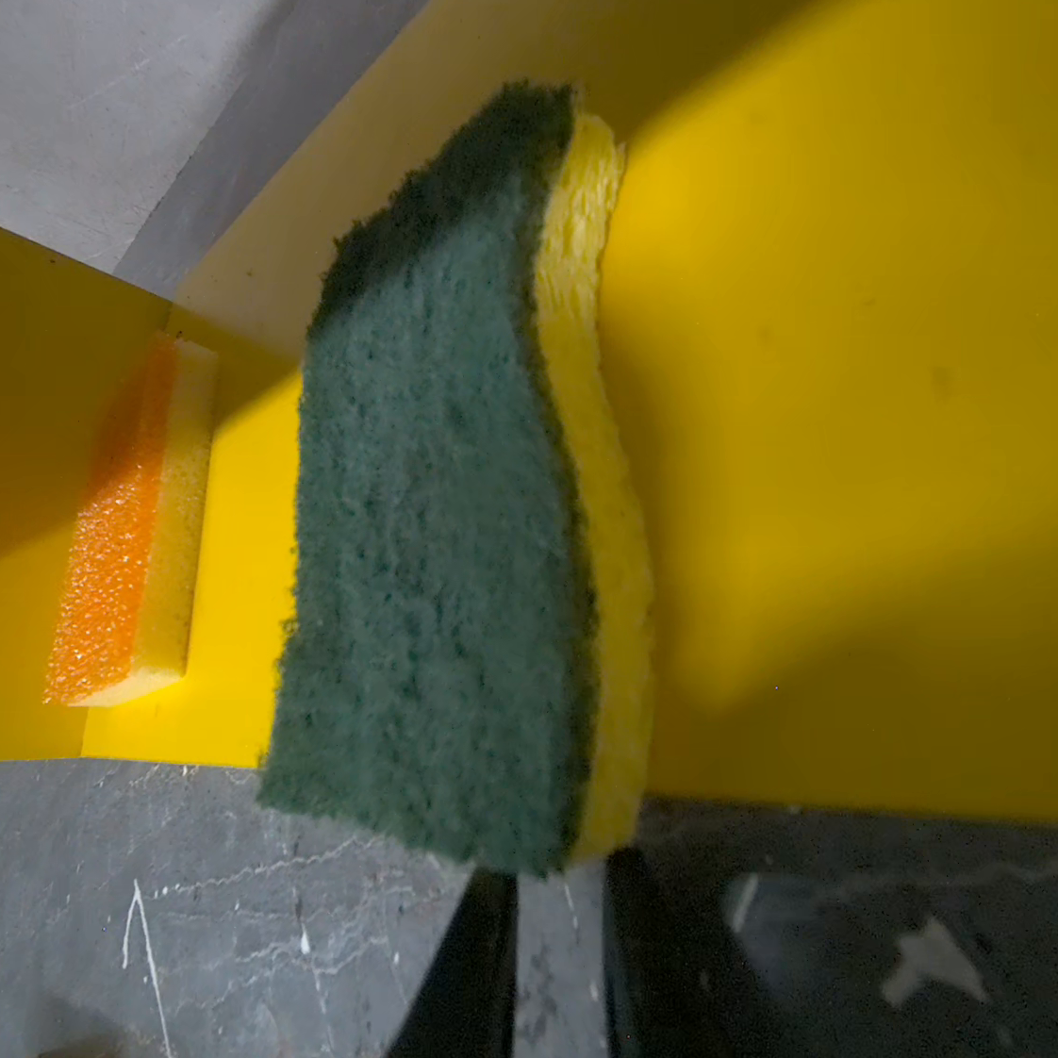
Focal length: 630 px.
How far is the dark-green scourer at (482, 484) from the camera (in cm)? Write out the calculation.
Real span ≈ 11.1 cm
Endpoints: (445, 859), (522, 81)
Span in pixels = √((522 − 445)² + (859 − 81)²) = 782 px
Depth = focal length × real span / span in pixels = 630 × 11.1 / 782 = 8.9 cm
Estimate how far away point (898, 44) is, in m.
0.086
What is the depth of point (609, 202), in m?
0.113
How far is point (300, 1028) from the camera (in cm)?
14.7
